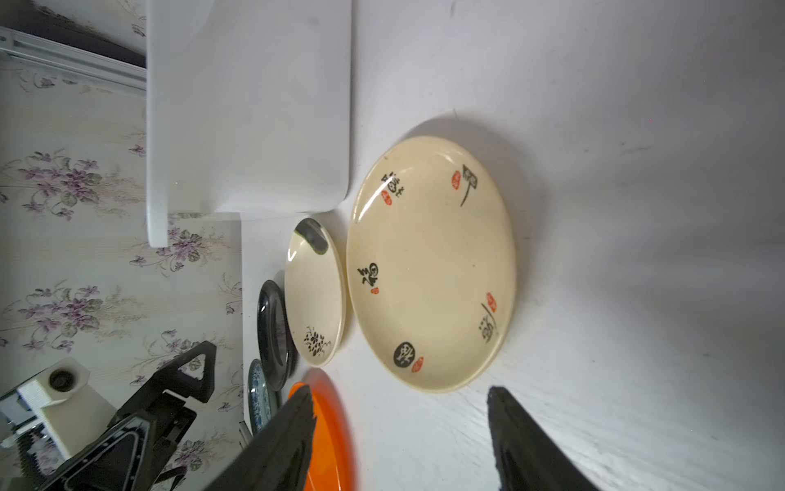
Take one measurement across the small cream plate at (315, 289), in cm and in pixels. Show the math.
Actual size ~ 14.8 cm
Edges: (313, 219), (316, 366)
Size in pixels = sqrt((316 - 313)**2 + (366 - 219)**2) = 147 px
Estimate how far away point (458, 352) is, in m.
0.169
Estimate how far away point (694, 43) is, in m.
0.096
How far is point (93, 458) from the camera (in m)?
0.217
